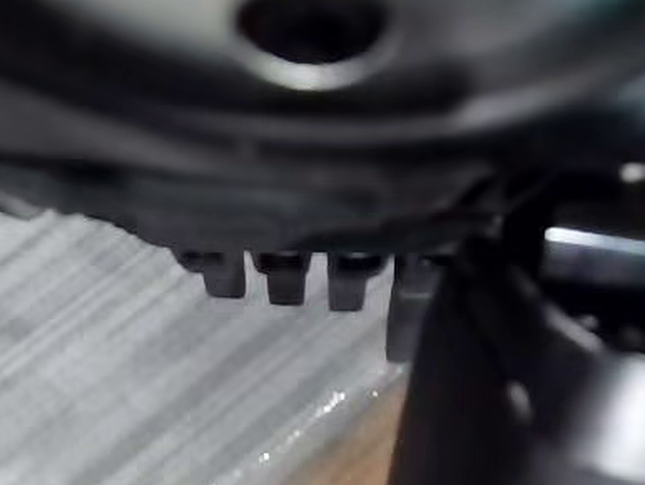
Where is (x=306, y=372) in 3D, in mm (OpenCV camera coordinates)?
(-26, 217, 811)

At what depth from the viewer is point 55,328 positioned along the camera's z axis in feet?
2.18

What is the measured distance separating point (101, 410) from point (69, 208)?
752mm

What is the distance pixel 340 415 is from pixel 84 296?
1.330 ft

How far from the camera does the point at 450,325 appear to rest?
0.182 ft

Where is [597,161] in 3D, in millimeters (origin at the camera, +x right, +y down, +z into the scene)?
(27, -8, 50)

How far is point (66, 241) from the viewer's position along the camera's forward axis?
648 mm

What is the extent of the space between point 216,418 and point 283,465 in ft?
0.45

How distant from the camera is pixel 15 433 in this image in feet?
2.22

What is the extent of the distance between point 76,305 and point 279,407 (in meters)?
0.36

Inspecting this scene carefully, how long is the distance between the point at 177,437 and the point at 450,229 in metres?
0.80

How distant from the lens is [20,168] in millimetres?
56

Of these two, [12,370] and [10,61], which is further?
[12,370]

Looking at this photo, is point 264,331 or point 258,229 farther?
point 264,331

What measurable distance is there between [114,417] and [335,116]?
78.7cm

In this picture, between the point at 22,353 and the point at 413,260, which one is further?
the point at 22,353

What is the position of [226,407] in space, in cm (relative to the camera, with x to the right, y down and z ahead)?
(-15.6, 26.7, 77.5)

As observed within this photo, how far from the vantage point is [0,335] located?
2.125ft

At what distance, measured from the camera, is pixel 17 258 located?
63.6 cm

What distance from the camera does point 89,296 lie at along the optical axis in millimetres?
669

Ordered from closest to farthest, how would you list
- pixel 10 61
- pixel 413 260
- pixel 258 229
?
pixel 10 61 → pixel 258 229 → pixel 413 260

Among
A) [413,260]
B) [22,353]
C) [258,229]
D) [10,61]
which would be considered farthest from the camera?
[22,353]

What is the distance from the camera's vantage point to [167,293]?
695 mm
